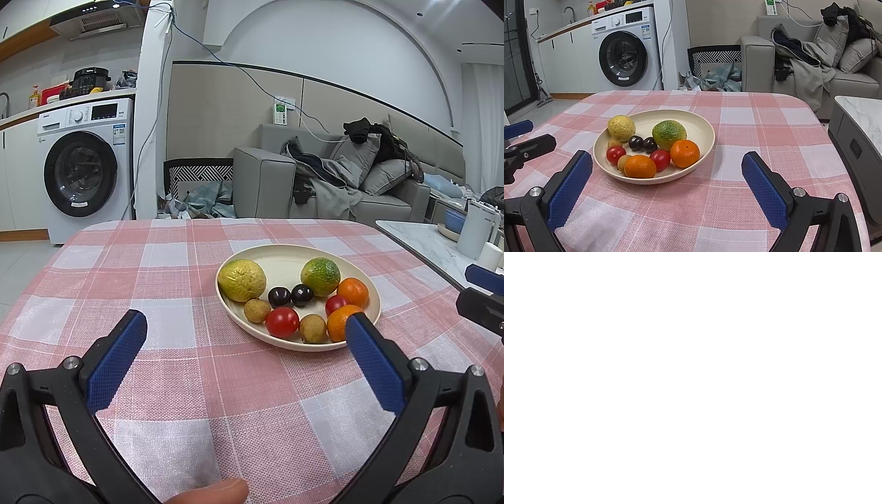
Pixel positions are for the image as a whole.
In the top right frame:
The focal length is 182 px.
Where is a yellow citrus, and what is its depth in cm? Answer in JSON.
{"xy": [621, 124], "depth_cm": 29.9}
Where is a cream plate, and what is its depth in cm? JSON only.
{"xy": [698, 125], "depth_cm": 32.3}
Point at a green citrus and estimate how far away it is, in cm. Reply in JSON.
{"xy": [669, 134], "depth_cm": 25.8}
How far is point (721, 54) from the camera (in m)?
1.70
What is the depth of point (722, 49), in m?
1.68
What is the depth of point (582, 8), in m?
2.00
